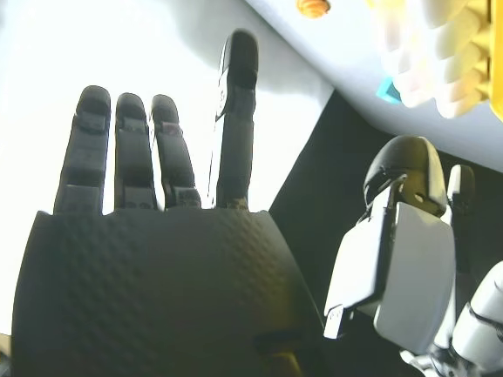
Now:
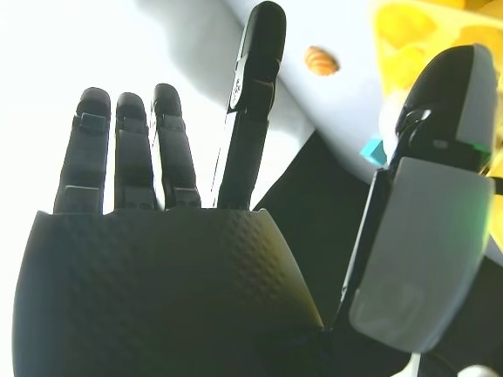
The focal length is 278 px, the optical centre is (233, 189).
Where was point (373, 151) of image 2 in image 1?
[387, 90]
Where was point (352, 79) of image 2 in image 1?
[346, 13]
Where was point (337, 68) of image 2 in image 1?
[328, 6]
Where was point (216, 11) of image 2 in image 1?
out of view
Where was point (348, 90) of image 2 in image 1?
[346, 27]
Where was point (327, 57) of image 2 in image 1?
out of view
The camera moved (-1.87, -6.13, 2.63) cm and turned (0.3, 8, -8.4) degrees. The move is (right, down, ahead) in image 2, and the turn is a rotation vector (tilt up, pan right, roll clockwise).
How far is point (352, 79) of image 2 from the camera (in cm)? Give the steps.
Match in image 1: (346, 13)
Lens distortion: too large to triangulate
Depth ≈ 30.2 cm
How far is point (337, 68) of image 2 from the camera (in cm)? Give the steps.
Match in image 1: (328, 6)
Lens distortion: too large to triangulate
Depth ≈ 30.1 cm
